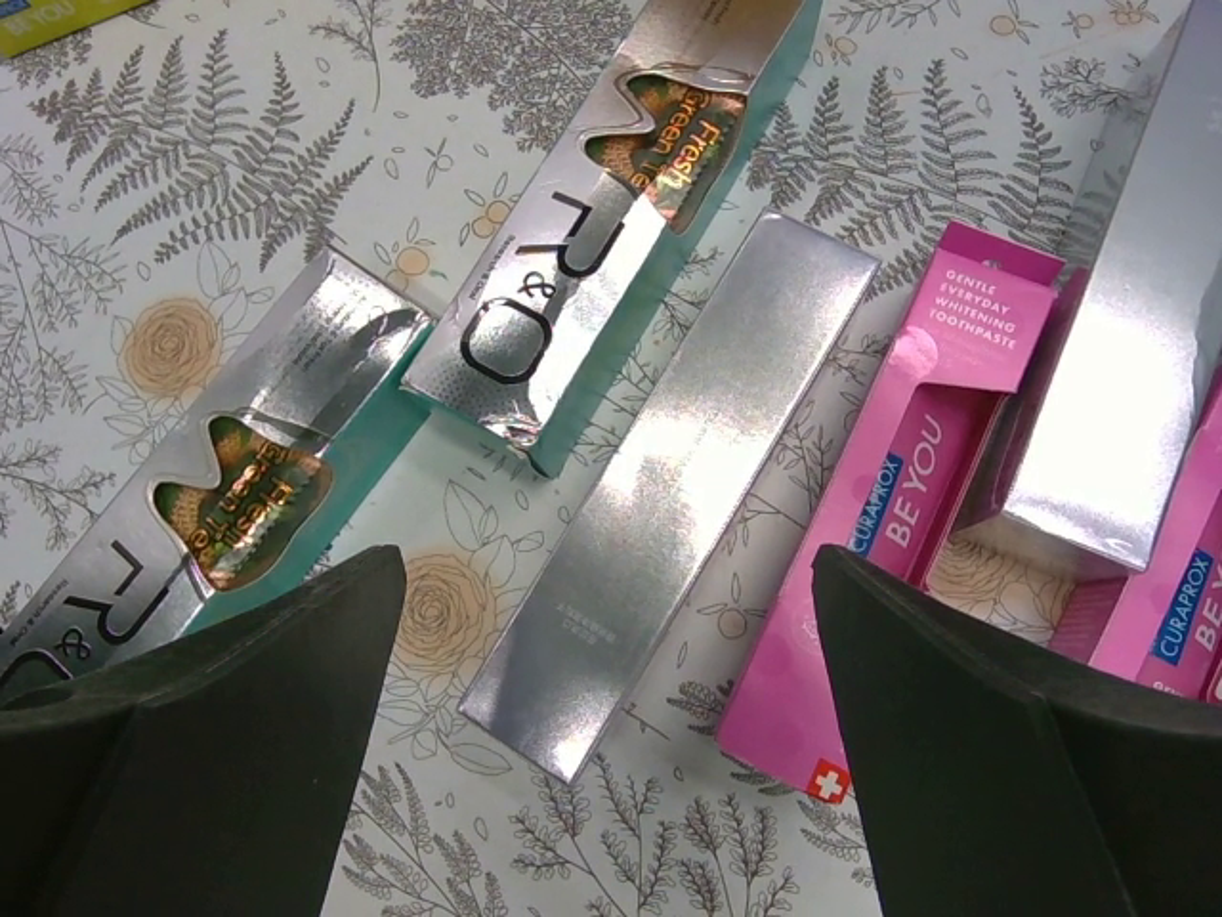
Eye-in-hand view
How wide do my fingers need to spread to hold the silver box seen at 575,650? [millimeters] Roughly is fine. Tell me briefly.
Answer:
About 35 millimetres across.
How long is the silver box seen at 575,650? [millimeters] Roughly is fine. Tell me briefly.
Answer:
close to 164 millimetres
how far is the silver box seen at 575,650 from the pink box seen at 978,314 in real life
[millimeters] Roughly is fine. Tell me briefly.
Answer:
Close to 148 millimetres.
